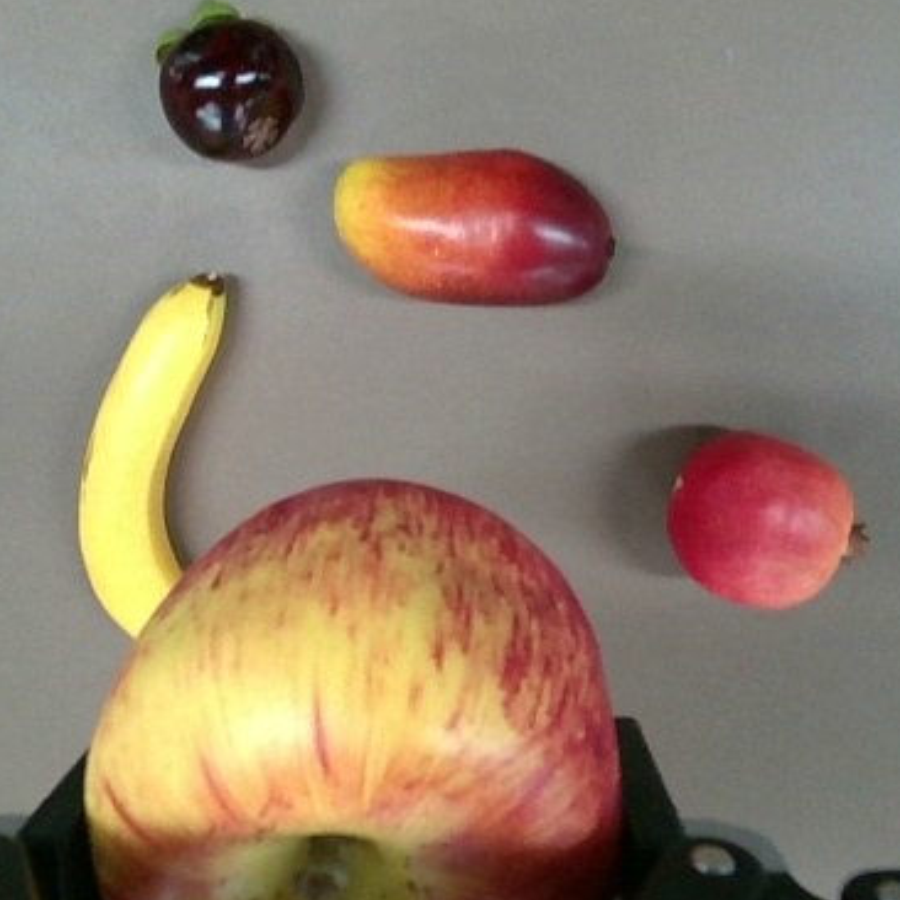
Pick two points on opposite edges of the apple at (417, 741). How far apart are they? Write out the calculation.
Actual span ≈ 6.5 cm
Edge pixels: (94, 741), (615, 741)
Span in the image = 615 - 94 = 521 px
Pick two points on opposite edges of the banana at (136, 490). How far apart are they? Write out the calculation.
Actual span ≈ 15.8 cm
Edge pixels: (115, 617), (171, 290)
Span in the image = √((171 - 115)² + (617 - 290)²) = 332 px
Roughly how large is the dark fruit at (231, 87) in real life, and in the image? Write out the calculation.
Actual span ≈ 6.2 cm
Edge pixels: (174, 30), (282, 138)
Span in the image = √((282 - 174)² + (138 - 30)²) = 153 px
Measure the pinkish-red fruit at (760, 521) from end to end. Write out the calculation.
Actual span ≈ 7.6 cm
Edge pixels: (676, 480), (841, 562)
Span in the image = √((841 - 676)² + (562 - 480)²) = 184 px
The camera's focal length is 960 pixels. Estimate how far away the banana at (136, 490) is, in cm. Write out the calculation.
Distance from the camera = focal length × actual span / span in the image = 960 × 15.8 / 332 = 45.7 cm
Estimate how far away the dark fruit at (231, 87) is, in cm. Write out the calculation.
Distance from the camera = focal length × actual span / span in the image = 960 × 6.2 / 153 = 38.9 cm
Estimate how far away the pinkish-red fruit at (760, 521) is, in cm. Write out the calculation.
Distance from the camera = focal length × actual span / span in the image = 960 × 7.6 / 184 = 39.7 cm
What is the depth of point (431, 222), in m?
0.393
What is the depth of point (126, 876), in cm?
11.4
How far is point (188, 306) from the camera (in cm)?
42.9
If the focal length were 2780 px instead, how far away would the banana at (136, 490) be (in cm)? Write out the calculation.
Distance from the camera = focal length × actual span / span in the image = 2780 × 15.8 / 332 = 132.3 cm
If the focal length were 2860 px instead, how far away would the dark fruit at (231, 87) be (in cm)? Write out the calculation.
Distance from the camera = focal length × actual span / span in the image = 2860 × 6.2 / 153 = 115.9 cm
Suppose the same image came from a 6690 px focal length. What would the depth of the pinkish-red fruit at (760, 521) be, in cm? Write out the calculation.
Distance from the camera = focal length × actual span / span in the image = 6690 × 7.6 / 184 = 276.3 cm
